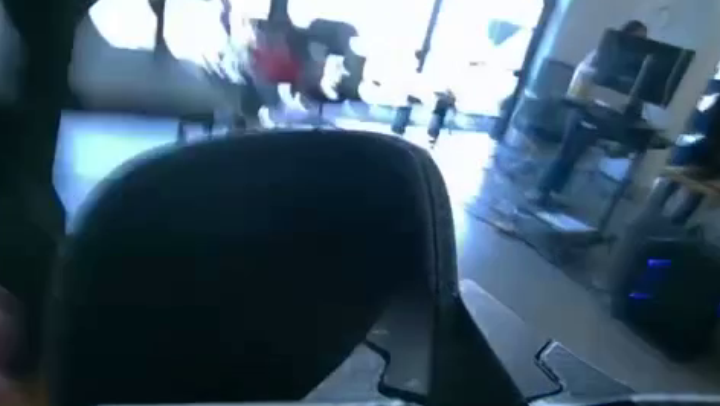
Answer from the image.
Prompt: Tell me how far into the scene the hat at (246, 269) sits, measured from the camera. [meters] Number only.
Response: 0.154

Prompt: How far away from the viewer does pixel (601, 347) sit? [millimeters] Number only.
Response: 2470

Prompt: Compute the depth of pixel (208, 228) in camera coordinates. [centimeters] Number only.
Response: 15.6

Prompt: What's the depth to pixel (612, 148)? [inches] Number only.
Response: 143.1

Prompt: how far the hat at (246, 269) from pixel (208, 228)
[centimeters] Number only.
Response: 1.7

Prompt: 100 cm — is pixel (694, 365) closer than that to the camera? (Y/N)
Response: N

